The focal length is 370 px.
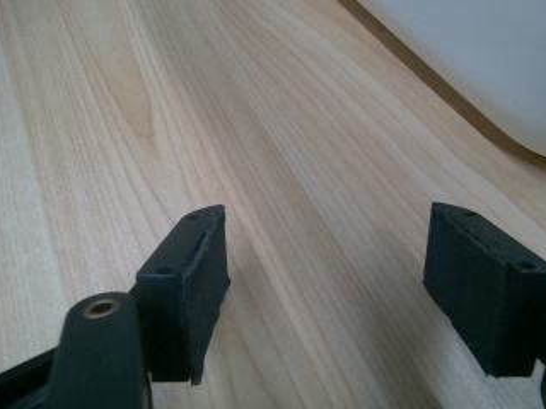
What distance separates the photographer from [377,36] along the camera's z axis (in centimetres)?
16.2

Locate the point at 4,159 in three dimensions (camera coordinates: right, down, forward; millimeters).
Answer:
(-95, -16, 137)

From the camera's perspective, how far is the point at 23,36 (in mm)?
174

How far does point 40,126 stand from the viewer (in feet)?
0.47

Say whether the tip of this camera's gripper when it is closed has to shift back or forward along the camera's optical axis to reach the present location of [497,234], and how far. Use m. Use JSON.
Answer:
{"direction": "back", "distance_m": 0.041}

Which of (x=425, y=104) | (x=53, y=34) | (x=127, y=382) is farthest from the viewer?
(x=53, y=34)

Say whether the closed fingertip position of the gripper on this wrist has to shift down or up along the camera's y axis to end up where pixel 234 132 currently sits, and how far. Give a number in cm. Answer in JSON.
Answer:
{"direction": "up", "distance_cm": 3.3}

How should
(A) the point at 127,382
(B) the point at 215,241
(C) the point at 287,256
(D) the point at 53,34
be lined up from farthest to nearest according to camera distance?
(D) the point at 53,34, (C) the point at 287,256, (B) the point at 215,241, (A) the point at 127,382

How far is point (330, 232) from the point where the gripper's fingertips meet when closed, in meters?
0.004

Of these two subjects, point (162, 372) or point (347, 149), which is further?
point (347, 149)

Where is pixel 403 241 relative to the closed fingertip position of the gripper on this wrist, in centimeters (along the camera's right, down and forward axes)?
(2.4, 0.5, -0.1)

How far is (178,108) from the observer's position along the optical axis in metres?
0.14

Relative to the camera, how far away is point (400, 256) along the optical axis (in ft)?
0.35

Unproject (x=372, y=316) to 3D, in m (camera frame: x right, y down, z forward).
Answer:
(0.027, 0.031, 0.100)

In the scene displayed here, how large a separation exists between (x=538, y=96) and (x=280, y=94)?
8.7cm

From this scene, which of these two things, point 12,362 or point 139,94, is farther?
point 139,94

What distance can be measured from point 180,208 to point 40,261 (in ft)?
0.14

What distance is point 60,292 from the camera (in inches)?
4.31

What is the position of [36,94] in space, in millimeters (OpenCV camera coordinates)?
(-94, -44, 153)

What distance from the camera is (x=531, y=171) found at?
0.12 meters

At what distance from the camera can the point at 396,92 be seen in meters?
0.14

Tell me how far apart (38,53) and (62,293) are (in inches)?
4.56

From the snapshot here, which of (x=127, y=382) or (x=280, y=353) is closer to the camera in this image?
(x=127, y=382)

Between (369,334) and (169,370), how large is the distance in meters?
0.05

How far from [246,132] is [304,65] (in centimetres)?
4.3

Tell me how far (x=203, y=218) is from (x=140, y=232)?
0.04 metres

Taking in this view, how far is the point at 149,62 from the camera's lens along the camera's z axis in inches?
6.31
